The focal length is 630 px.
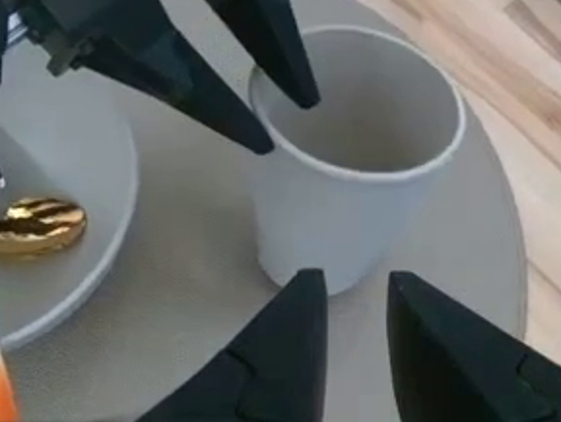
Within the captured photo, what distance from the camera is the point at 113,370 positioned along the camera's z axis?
28.8 cm

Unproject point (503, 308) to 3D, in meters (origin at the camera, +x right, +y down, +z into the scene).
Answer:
(0.112, 0.049, 0.315)

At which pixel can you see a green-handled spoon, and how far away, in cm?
(35,230), 29.5 cm

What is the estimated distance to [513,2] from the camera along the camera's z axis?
402 millimetres

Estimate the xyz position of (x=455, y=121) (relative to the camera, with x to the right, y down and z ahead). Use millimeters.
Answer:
(63, -32, 225)

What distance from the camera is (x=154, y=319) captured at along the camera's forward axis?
0.300 m

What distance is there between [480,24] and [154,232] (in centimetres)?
24.2

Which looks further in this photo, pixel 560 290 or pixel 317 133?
pixel 560 290

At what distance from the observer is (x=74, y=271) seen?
0.293m

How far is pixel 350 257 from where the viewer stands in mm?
271

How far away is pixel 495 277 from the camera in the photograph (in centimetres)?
32.1

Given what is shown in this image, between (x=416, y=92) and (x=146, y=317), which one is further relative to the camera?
(x=146, y=317)

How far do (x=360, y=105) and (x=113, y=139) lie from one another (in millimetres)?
113

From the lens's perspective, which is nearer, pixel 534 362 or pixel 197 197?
pixel 534 362

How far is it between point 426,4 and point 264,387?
0.374 m

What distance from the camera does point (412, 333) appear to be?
0.288 feet

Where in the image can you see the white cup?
(356, 156)

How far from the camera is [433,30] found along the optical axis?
38.7 cm
